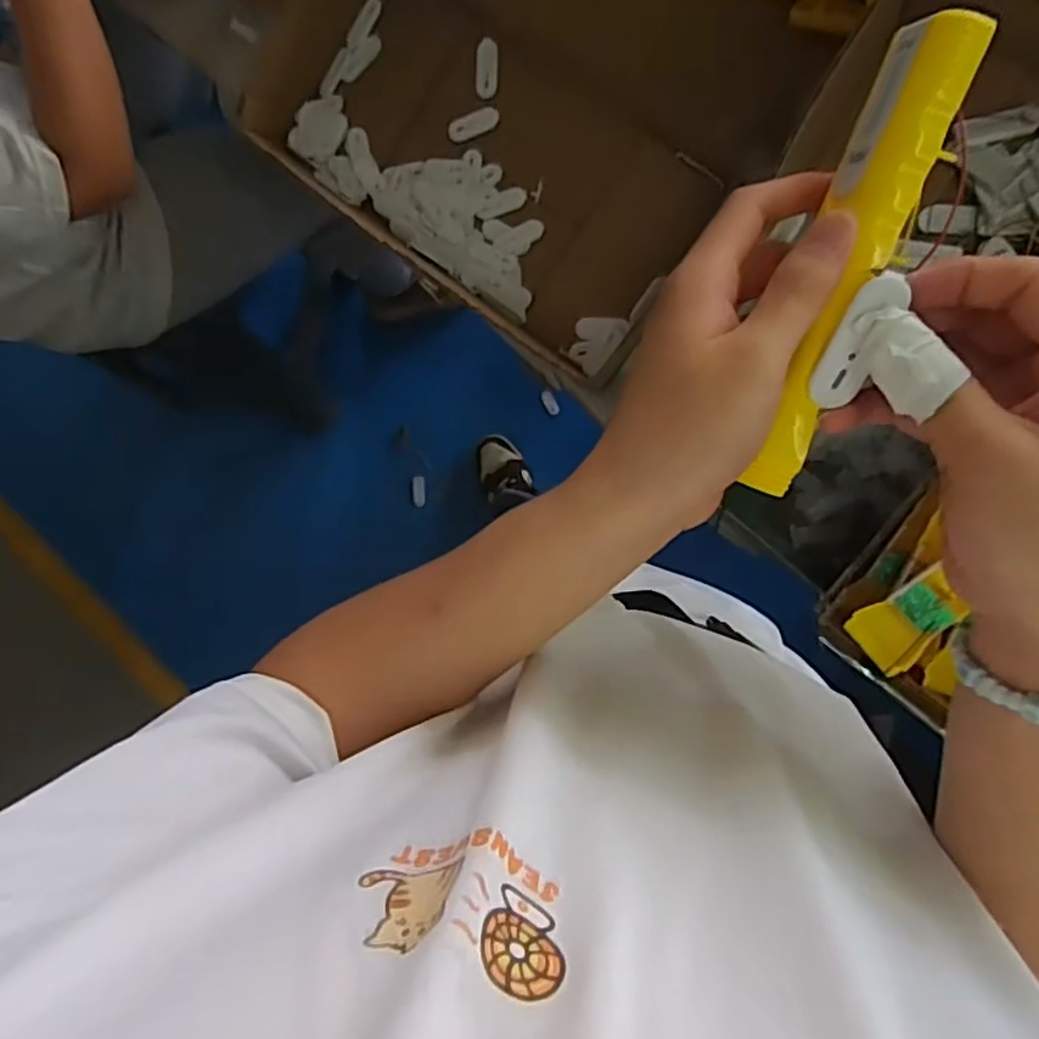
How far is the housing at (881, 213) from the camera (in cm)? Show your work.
Endpoints: (955, 9), (748, 487)
Real size ≈ 18.6 cm
Size in pixels = sqrt((955 - 748)^2 + (487 - 9)^2) = 521 px
Focal length ≈ 740 px
Depth = focal length * real size / size in pixels = 740 * 18.6 / 521 = 26.4 cm
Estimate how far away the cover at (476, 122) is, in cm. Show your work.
Endpoints: (448, 136), (498, 113)
Real size ≈ 5.2 cm
Size in pixels = sqrt((498 - 448)^2 + (136 - 113)^2) = 55 px
Depth = focal length * real size / size in pixels = 740 * 5.2 / 55 = 70.0 cm
